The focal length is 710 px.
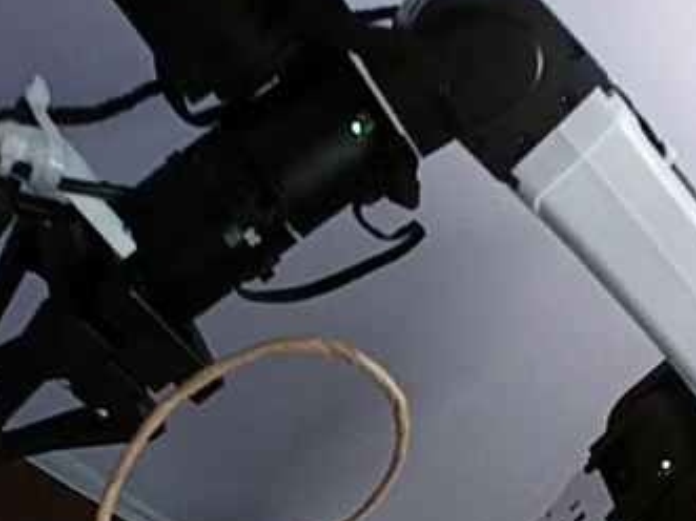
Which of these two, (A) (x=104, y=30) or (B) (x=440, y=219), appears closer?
(A) (x=104, y=30)

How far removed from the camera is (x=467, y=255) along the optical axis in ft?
1.765

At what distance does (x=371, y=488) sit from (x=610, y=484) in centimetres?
30.6

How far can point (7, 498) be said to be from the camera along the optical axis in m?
0.477

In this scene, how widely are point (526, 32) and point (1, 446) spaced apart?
0.241 metres

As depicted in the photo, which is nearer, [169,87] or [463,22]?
[463,22]

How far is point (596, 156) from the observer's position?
0.825 ft

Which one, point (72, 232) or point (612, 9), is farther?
point (612, 9)

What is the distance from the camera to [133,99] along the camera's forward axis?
12.33 inches

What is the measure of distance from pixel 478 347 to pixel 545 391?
0.080 m

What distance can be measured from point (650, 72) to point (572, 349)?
0.776ft

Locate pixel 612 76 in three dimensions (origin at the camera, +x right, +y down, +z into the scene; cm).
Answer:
(19.3, -13.7, 48.5)

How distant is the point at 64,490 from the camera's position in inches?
20.65

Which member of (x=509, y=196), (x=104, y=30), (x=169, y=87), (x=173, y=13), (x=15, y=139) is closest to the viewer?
(x=15, y=139)

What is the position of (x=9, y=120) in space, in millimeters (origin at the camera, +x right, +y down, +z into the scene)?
(-110, -48, 212)

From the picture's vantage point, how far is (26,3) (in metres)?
0.452

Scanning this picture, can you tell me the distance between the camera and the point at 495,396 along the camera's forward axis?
58.8 cm

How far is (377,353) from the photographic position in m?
0.565

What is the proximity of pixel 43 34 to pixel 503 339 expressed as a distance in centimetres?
42.6

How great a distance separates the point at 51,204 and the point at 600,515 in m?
0.310

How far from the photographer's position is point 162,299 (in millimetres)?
251

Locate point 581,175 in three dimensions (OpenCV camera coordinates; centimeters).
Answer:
(8.7, -3.3, 25.4)

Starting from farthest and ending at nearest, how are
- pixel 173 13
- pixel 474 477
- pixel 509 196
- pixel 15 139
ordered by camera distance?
1. pixel 474 477
2. pixel 509 196
3. pixel 173 13
4. pixel 15 139
